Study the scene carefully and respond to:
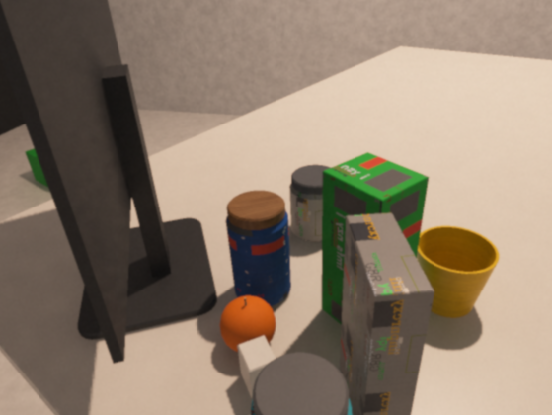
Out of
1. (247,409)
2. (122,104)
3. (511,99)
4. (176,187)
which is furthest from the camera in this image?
(511,99)

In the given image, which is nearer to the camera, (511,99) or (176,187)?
(176,187)

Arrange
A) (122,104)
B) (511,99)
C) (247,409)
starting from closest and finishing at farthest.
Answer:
(247,409)
(122,104)
(511,99)

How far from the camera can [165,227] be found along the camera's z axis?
26.85 inches

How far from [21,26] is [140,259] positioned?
44.2cm

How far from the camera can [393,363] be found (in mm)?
317

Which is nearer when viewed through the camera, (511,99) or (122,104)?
(122,104)

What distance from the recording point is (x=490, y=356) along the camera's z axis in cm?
46.0

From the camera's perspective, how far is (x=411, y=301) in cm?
28.5

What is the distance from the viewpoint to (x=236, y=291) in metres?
0.541

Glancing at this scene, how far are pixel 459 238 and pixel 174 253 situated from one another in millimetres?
389

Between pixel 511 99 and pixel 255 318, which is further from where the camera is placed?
pixel 511 99

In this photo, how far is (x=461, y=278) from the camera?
18.12 inches

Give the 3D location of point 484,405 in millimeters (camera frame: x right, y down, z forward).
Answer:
(200, 190, 413)

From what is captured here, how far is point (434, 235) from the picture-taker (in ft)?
1.738

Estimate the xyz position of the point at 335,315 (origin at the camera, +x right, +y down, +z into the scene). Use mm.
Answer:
(70, 128, 509)

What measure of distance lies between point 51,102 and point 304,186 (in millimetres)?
395

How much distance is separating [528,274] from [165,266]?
484 mm

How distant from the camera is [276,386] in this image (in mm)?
275

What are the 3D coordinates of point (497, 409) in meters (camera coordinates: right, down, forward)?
(0.210, 0.192, 0.409)

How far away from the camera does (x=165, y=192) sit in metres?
0.802

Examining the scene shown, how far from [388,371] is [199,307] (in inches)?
10.73

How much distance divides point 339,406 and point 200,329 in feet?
0.925
